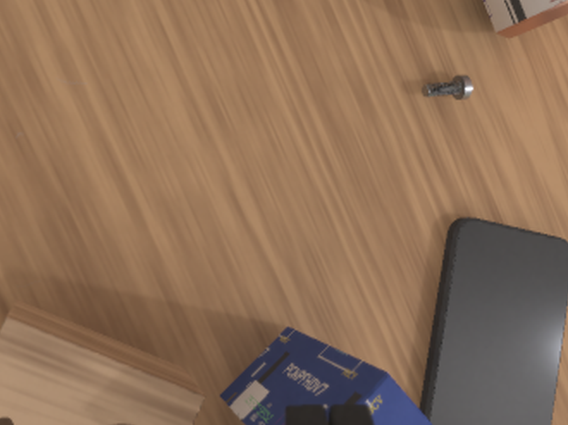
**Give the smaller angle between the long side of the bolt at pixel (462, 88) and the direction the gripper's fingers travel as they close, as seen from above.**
8°

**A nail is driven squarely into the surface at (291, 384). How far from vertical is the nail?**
90°

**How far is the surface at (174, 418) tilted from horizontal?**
0°

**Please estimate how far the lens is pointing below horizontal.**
71°

